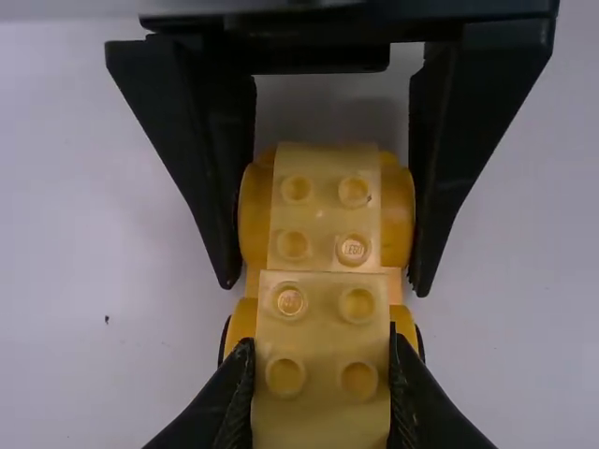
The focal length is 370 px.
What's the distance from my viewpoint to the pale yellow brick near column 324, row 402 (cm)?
6.4 cm, roughly.
